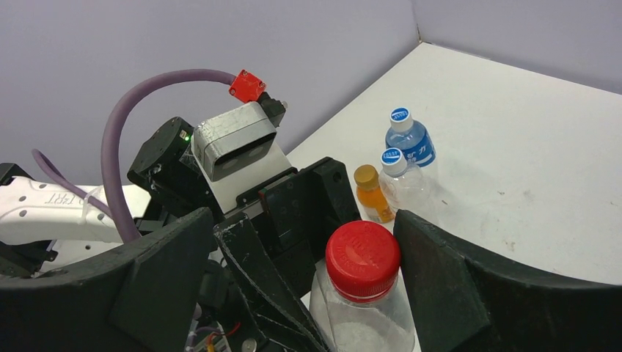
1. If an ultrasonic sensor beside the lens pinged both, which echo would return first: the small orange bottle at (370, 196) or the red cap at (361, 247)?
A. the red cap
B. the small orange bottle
A
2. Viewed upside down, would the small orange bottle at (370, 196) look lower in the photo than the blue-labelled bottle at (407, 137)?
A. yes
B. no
B
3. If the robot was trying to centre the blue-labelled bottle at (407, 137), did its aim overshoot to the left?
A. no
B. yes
B
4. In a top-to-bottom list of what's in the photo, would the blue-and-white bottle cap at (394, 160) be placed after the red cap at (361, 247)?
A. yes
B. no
B
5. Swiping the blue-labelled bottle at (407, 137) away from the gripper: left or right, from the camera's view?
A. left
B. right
B
